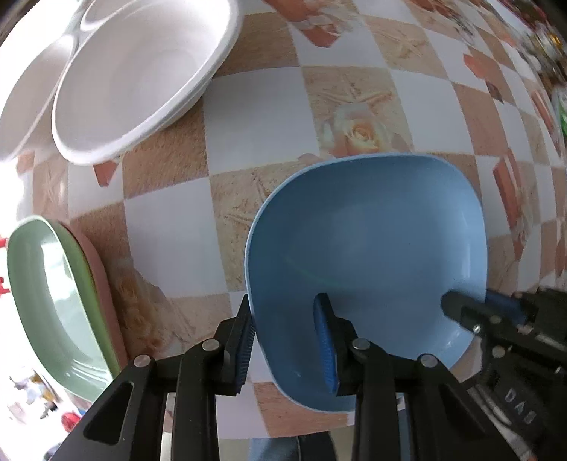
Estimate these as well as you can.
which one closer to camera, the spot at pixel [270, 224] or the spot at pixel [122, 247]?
The spot at pixel [270, 224]

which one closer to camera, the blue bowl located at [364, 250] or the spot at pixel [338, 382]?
The spot at pixel [338, 382]

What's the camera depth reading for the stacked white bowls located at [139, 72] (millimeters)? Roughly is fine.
141 mm

